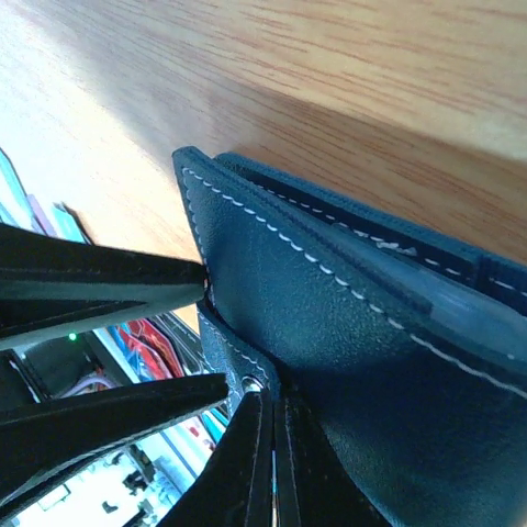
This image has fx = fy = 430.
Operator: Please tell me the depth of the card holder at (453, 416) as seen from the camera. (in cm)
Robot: 5.3
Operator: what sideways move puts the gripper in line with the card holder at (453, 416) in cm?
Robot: right: 2.2
